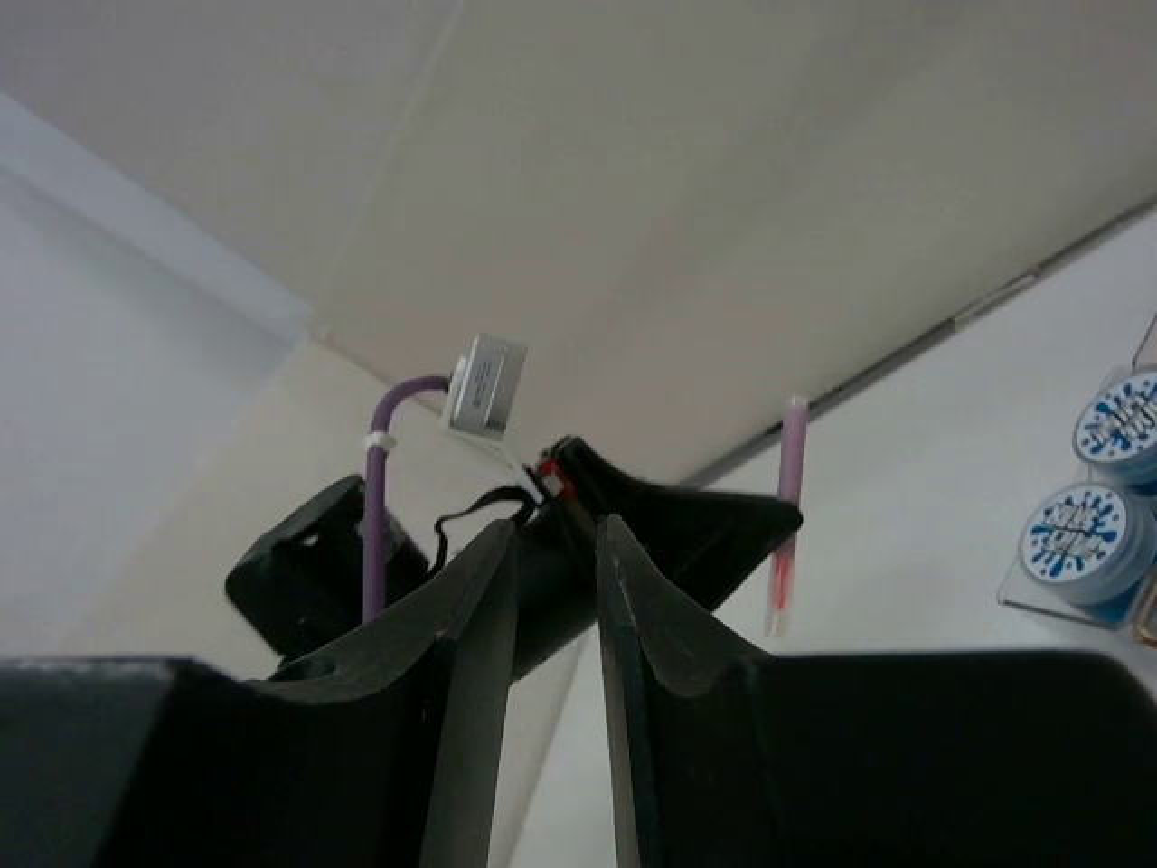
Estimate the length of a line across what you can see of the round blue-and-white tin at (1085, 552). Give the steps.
Physical span ~ 6.2 cm
Opposite edges: (1062, 599), (1117, 489)
Span in pixels = sqrt((1117 - 1062)**2 + (599 - 489)**2) = 123 px
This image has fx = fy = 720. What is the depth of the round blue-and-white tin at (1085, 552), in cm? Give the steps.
Distance = focal length * physical span / span in pixels = 720 * 6.2 / 123 = 36.3 cm
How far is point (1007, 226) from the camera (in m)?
0.643
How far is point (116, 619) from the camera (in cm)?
77.6
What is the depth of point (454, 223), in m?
0.830
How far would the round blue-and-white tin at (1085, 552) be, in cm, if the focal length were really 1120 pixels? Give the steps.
Distance = focal length * physical span / span in pixels = 1120 * 6.2 / 123 = 56.5 cm
